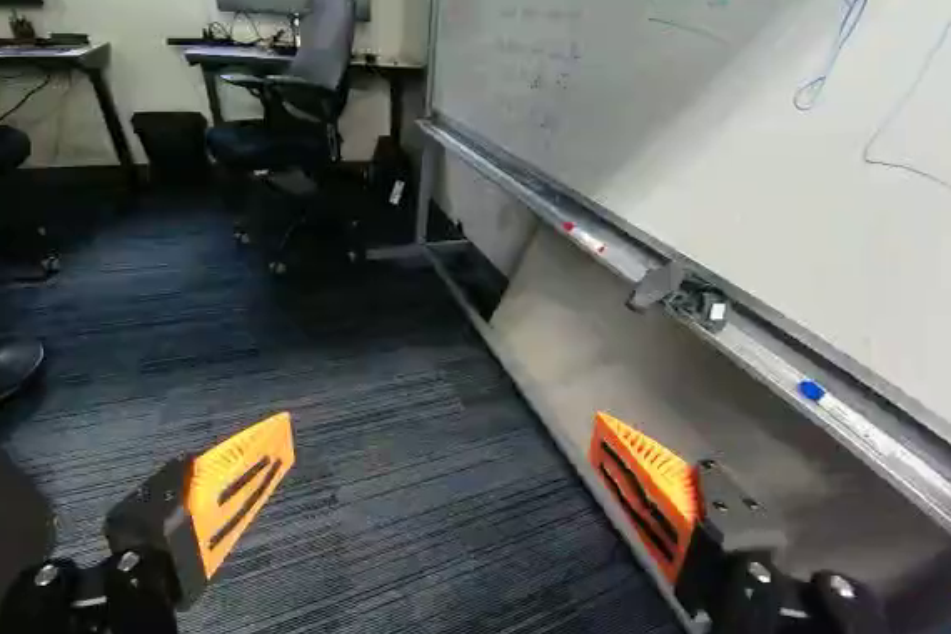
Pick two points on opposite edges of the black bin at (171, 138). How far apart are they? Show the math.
Real size ≈ 43.1 cm
Endpoints: (171, 112), (171, 186)
Size in pixels = 186 - 112 = 74 px
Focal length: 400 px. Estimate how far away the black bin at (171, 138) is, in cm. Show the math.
Depth = focal length × real size / size in pixels = 400 × 43.1 / 74 = 233.0 cm
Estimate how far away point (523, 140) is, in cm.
105.8
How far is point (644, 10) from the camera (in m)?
0.658
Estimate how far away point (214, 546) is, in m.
0.128
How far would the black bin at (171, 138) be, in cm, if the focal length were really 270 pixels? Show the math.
Depth = focal length × real size / size in pixels = 270 × 43.1 / 74 = 157.3 cm
